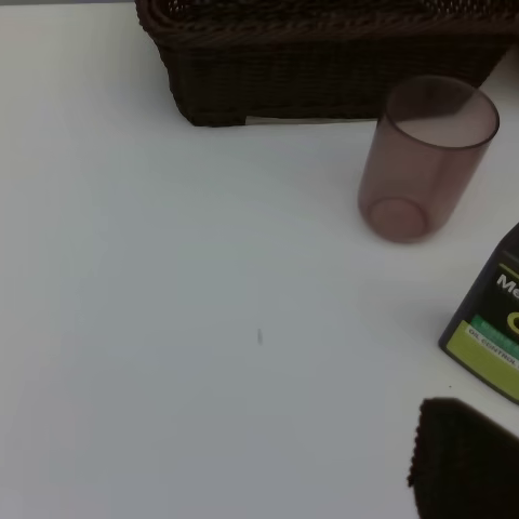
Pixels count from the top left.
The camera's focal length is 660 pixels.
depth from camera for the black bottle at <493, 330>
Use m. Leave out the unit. 0.373
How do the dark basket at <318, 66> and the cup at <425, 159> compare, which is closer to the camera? cup
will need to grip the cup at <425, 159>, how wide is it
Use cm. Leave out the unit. 6.7
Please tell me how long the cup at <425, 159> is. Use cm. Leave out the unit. 11.5
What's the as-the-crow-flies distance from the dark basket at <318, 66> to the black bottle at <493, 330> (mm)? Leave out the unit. 239
